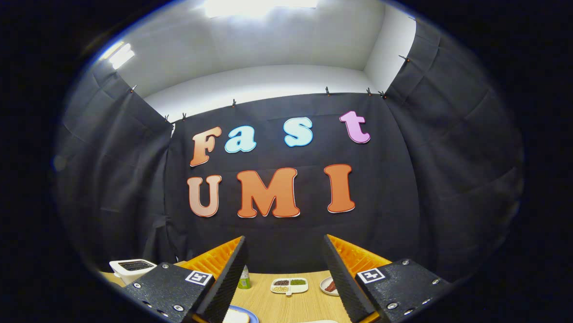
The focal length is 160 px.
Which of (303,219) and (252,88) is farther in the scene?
(252,88)

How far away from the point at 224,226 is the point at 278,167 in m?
0.553

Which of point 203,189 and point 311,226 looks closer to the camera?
point 311,226

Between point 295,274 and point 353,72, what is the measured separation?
2.734m

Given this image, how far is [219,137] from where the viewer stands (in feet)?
3.784

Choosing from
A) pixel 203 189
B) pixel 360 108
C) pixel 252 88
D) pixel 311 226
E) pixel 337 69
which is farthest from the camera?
pixel 337 69

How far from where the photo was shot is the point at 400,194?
78.2 centimetres

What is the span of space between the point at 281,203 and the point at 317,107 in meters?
0.841

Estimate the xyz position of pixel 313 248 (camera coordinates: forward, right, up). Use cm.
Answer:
(74.2, 15.2, -54.5)

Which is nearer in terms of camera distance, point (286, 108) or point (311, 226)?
point (311, 226)

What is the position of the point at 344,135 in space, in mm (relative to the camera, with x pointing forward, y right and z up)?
(1011, 386, 205)

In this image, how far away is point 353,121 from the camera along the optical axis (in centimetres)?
105.4

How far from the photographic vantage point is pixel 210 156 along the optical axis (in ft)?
3.604

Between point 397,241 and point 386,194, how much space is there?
14.24 inches

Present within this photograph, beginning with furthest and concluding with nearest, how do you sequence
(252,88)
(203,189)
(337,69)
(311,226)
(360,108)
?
(337,69), (252,88), (360,108), (203,189), (311,226)

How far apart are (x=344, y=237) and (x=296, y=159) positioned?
0.607 metres

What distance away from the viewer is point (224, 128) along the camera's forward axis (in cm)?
118.4

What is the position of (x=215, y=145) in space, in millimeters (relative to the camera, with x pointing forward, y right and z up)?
(1131, -540, 150)

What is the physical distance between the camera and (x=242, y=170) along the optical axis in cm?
100.4

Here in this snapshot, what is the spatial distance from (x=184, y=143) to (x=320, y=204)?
4.110 feet

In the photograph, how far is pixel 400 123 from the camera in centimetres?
95.3

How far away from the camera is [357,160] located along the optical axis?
92.9 centimetres

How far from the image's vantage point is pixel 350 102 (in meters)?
1.144
